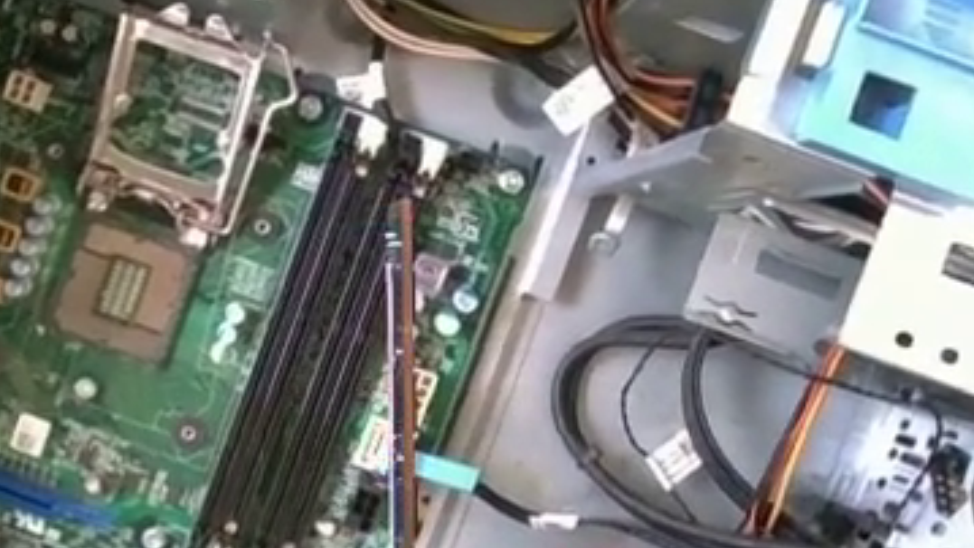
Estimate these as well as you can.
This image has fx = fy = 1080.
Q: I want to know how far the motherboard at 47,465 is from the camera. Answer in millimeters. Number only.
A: 372
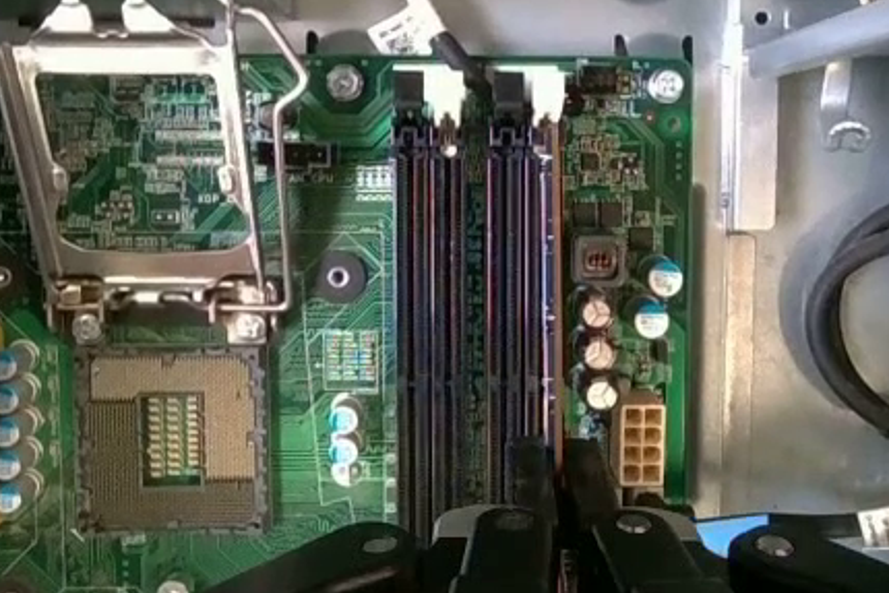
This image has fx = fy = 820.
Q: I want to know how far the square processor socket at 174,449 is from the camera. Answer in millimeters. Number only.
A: 184
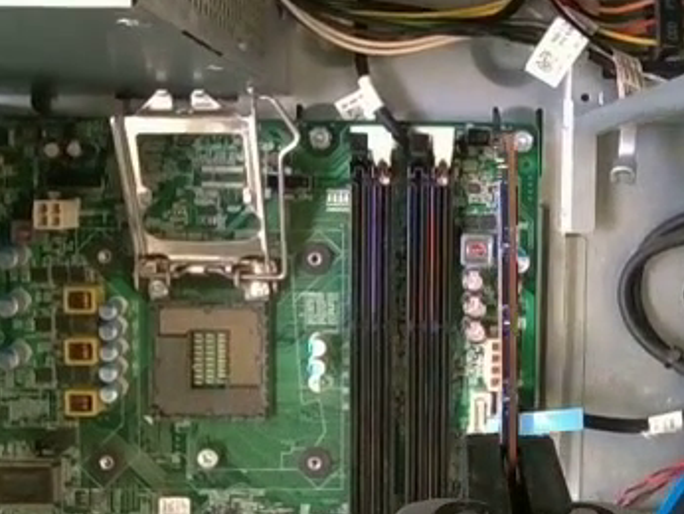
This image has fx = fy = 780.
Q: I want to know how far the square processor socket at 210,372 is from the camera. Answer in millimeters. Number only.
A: 282
